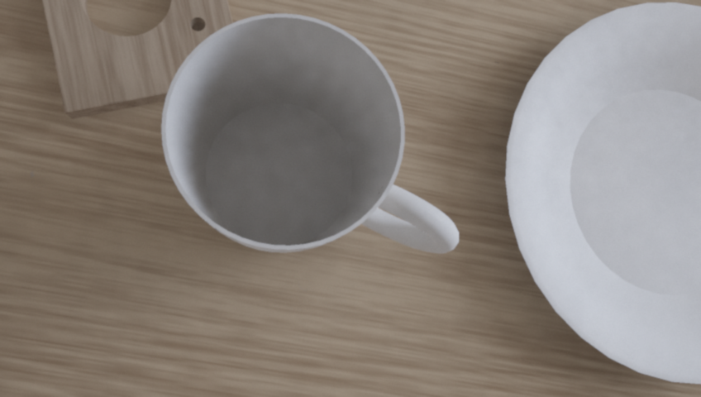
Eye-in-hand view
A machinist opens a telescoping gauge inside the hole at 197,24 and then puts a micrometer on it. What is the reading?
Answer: 0.7 centimetres
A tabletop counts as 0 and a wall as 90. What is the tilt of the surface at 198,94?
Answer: 88 deg
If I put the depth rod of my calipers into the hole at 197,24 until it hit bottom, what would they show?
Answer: 0.6 centimetres
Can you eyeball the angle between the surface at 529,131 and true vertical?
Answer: 66 deg
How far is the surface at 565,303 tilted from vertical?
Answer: 66 deg
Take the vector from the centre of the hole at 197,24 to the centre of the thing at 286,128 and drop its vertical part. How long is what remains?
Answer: 8.0 centimetres
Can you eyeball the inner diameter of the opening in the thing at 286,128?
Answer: 7.8 centimetres
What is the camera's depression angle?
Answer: 79 deg
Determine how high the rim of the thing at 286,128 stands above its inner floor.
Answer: 8.5 centimetres
